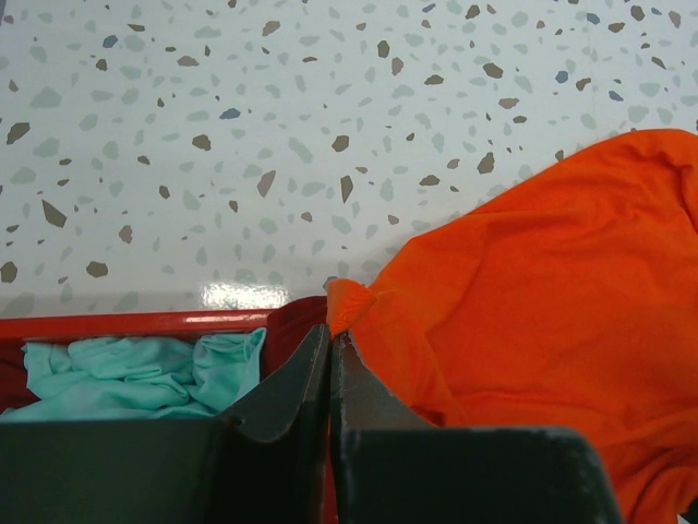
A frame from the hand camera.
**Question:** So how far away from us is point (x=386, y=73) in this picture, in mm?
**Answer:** 420 mm

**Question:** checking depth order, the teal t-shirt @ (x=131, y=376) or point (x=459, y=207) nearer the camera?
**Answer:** the teal t-shirt @ (x=131, y=376)

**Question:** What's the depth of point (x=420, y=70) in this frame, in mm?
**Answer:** 423 mm

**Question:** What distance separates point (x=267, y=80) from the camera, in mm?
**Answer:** 414 mm

